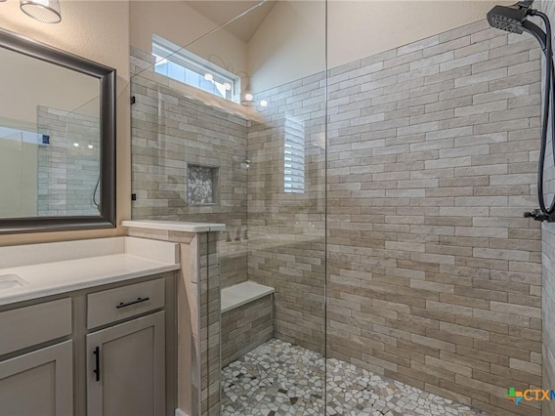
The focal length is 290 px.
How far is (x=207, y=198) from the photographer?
245 centimetres

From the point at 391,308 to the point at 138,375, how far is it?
1.69m

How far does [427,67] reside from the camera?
2.02m

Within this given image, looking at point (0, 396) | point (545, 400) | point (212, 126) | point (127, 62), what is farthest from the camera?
point (212, 126)

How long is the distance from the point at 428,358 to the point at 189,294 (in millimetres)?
1670

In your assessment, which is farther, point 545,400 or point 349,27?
point 349,27

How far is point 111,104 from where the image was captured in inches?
76.9

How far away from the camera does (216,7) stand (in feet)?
8.54

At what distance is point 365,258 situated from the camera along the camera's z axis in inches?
89.7

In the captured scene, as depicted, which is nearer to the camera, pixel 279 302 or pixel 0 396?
pixel 0 396

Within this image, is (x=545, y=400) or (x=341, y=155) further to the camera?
(x=341, y=155)

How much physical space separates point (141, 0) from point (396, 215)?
97.1 inches

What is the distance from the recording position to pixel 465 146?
187 cm

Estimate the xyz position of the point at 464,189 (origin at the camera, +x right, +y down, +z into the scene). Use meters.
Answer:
(1.20, -0.12, 1.88)

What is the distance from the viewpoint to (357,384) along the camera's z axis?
82.7 inches

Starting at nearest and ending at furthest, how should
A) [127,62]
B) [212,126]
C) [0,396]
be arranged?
[0,396] < [127,62] < [212,126]

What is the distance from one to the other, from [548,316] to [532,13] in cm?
145

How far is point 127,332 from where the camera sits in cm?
139

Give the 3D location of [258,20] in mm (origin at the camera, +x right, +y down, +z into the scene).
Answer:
(-175, -1716, 2687)

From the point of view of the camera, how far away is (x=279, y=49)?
2.59m

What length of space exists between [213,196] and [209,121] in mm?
637

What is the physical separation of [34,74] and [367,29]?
7.42 feet

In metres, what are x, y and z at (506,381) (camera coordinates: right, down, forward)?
(1.37, 1.04, 1.76)
